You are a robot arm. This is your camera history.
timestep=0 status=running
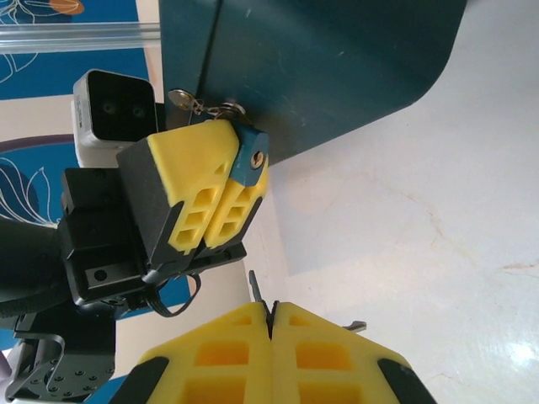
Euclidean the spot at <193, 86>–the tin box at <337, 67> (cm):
7.2
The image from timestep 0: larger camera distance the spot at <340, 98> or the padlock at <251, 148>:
padlock at <251, 148>
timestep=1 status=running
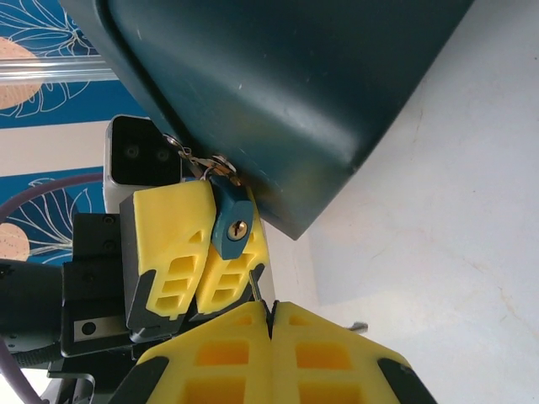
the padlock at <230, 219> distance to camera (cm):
11.7
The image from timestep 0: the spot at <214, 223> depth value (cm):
16.4
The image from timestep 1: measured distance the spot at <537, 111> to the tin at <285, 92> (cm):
14.1
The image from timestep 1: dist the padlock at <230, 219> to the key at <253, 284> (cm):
4.0
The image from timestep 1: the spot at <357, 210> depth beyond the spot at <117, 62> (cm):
22.3
